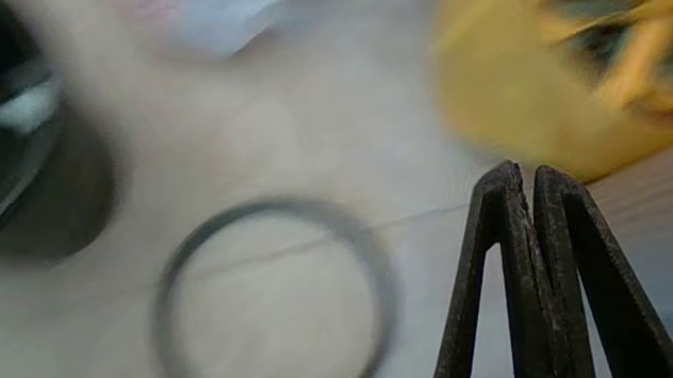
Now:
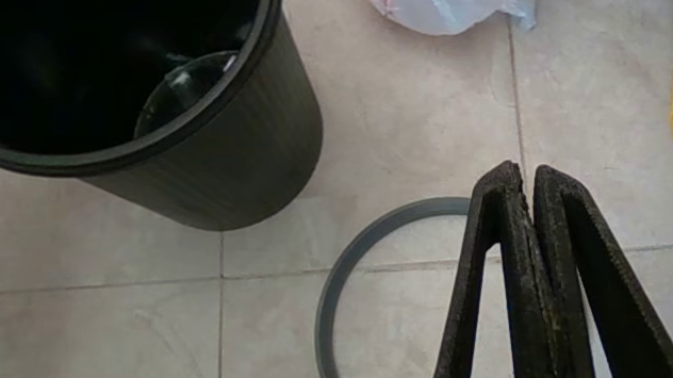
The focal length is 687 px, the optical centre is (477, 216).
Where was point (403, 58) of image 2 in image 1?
[185, 76]
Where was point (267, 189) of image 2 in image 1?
[81, 229]
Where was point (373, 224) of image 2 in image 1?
[188, 236]
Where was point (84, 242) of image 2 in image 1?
out of view
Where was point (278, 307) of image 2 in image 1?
[113, 326]
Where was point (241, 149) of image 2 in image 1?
[52, 213]
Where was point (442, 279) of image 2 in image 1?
[261, 272]
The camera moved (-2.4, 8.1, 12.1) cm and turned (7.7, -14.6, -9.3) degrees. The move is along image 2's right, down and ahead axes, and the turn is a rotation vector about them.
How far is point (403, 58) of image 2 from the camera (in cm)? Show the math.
In image 1: (185, 76)
Lens distortion: small
Without the rotation = (185, 76) rotated by (-7.7, 14.6, 9.3) degrees = (395, 148)
Shift in y = 148 - 58 = 90 px
Pixels from centre = 148 - 216 = -68 px
Depth = (focal length × move down - pixels from centre × move ahead) / shift = (687 × 8.1 - (-68) × 12.1) / 90 = (5564.7 - (-822.8)) / 90 = 6387.5 / 90 = 71.0 cm
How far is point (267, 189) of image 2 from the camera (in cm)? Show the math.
In image 1: (81, 229)
Lens distortion: small
Without the rotation = (81, 229) rotated by (-7.7, 14.6, 9.3) degrees = (282, 271)
Shift in y = 271 - 189 = 82 px
Pixels from centre = 271 - 216 = 55 px
Depth = (focal length × move down - pixels from centre × move ahead) / shift = (687 × 8.1 - 55 × 12.1) / 82 = (5564.7 - 665.5) / 82 = 4899.2 / 82 = 59.7 cm
